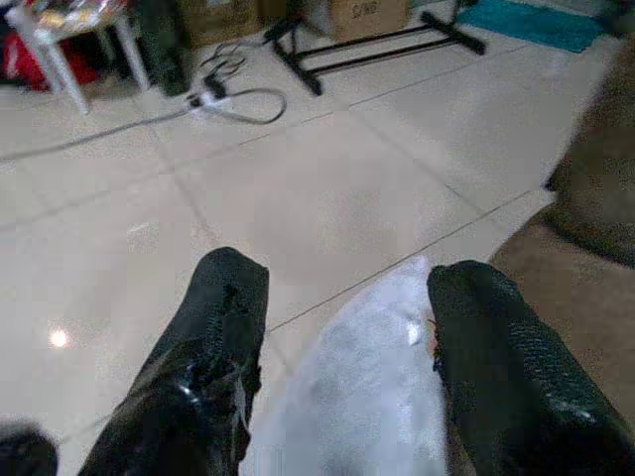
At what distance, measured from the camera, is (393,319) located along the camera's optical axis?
1.114ft

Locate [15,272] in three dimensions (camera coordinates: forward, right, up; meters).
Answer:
(0.817, -0.622, -0.076)

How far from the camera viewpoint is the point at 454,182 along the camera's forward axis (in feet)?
3.09

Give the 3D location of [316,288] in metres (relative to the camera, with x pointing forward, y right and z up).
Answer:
(0.784, -0.007, -0.104)

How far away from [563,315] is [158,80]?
1.26 meters

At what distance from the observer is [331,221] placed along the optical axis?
0.88 m

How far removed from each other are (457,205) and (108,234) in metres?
0.77

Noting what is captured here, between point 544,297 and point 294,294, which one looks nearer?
point 544,297

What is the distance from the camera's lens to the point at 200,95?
1131 mm

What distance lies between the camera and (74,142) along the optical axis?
109.3cm

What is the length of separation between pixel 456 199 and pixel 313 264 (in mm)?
364

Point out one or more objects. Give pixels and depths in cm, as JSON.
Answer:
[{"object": "pillow", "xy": [367, 388], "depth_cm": 30.6}]

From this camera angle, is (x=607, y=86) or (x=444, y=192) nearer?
(x=607, y=86)

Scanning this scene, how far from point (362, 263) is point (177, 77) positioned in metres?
0.86

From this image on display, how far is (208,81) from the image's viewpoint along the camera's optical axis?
3.785ft

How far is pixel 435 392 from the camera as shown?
0.30 meters

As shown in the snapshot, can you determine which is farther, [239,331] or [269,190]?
[269,190]

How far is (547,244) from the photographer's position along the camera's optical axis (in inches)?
14.96
